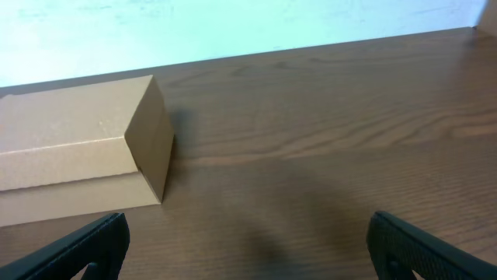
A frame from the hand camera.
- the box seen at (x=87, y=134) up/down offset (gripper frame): 2.2 centimetres down
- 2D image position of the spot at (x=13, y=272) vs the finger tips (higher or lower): lower
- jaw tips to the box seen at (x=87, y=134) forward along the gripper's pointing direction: 14.0 centimetres
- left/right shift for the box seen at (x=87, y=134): 14.8 centimetres left
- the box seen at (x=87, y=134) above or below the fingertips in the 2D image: above
